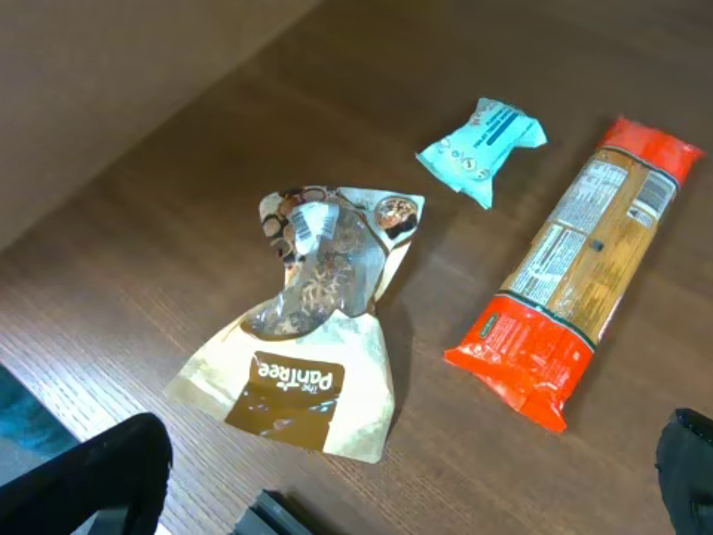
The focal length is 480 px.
> Pulling a blind down over this picture from the top, which disappears first: the orange-red pasta packet near x=534, y=336 or the teal packet near x=464, y=158?
the teal packet
> To make the centring error on the teal packet near x=464, y=158 worse, should the camera be rotated right or left?
left
> Sliding a ruler held flat across the picture from its bottom edge upward, which of the teal packet near x=464, y=158 or the orange-red pasta packet near x=534, y=336 does the ruler reach first?
the orange-red pasta packet
> If the hand sits mid-frame, which side of it, right or left, has more room to spare because of the teal packet near x=464, y=158?
left
